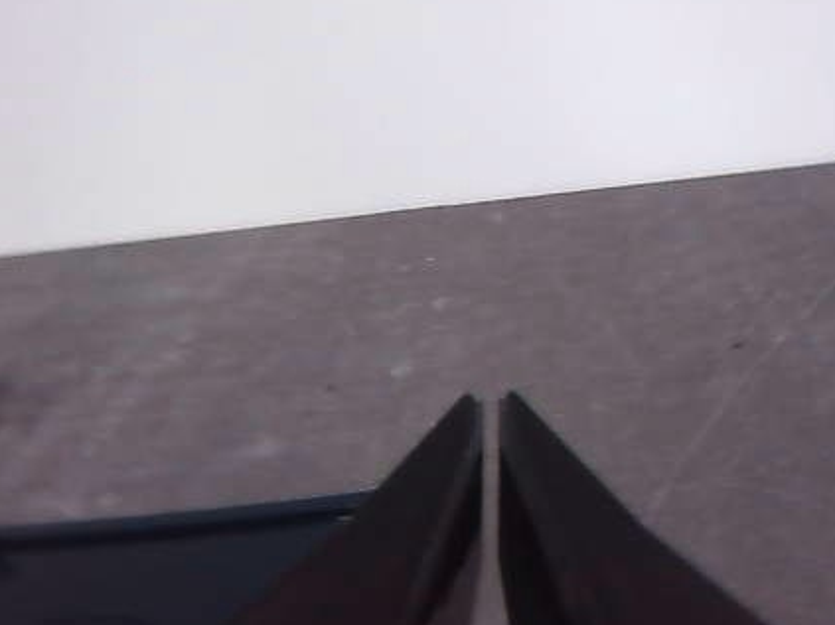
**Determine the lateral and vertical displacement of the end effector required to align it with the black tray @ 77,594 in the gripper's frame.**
15.9cm left and 19.5cm down

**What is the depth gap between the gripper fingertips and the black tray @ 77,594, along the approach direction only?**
16.6cm

